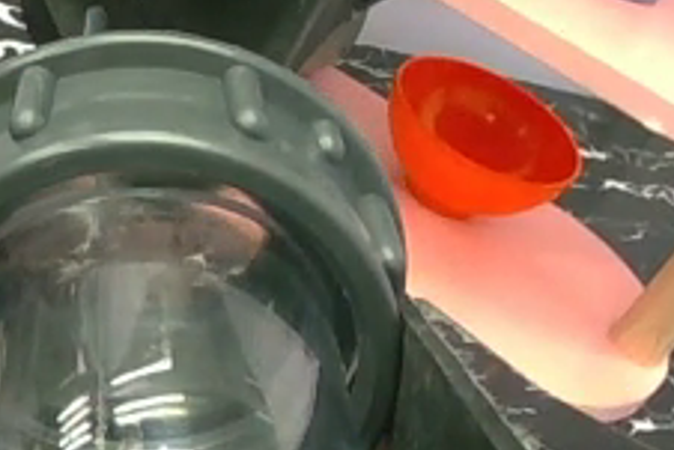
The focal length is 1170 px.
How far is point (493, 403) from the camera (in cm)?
10.7
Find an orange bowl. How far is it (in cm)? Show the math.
Pixel: (484, 150)
Edges: (392, 137), (571, 137)
Size in the image = 571 − 392 = 179 px
Real size ≈ 10.4 cm
Depth = focal length × real size ÷ size in the image = 1170 × 10.4 ÷ 179 = 68.0 cm
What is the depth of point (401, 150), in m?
0.64
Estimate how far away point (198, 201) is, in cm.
12.2
